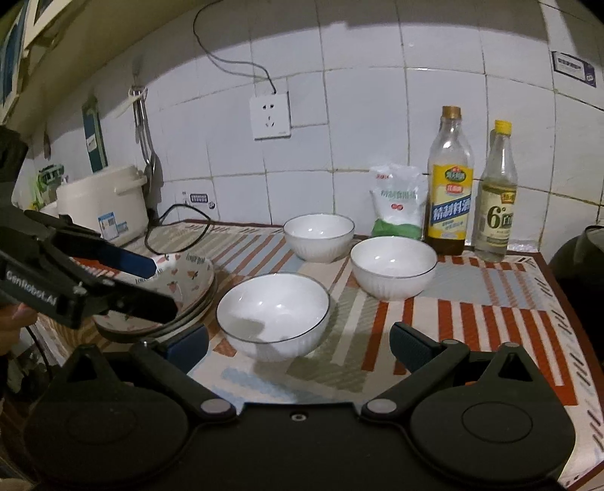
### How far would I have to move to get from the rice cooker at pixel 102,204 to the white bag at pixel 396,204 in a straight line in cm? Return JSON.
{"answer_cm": 66.6}

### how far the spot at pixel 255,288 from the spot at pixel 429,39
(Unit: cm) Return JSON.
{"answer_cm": 51.2}

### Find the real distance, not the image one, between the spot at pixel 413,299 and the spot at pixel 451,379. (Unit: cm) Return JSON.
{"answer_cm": 31.2}

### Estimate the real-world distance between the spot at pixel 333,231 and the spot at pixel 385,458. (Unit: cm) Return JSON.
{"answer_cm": 47.4}

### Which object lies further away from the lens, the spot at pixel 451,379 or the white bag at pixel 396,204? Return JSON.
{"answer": "white bag at pixel 396,204"}

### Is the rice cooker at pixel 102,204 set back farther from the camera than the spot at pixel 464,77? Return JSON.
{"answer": true}

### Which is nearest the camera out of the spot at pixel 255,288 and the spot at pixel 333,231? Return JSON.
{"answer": "spot at pixel 255,288"}

